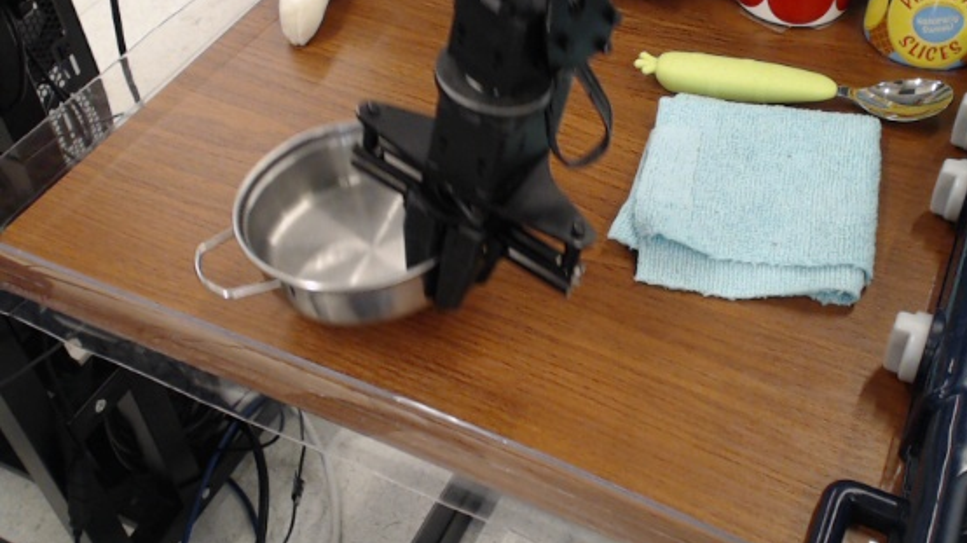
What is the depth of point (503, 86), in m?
0.338
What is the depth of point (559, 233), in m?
0.372
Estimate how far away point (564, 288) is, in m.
0.387
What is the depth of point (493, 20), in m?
0.328
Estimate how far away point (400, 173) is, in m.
0.401
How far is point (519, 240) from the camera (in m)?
0.391
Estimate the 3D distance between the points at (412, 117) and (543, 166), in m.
0.052
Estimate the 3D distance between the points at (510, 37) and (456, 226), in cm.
9.7
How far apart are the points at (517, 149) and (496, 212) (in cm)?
2.4
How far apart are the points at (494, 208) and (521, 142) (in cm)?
2.6
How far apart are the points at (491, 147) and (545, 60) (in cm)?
3.8
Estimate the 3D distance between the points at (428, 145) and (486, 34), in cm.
6.9
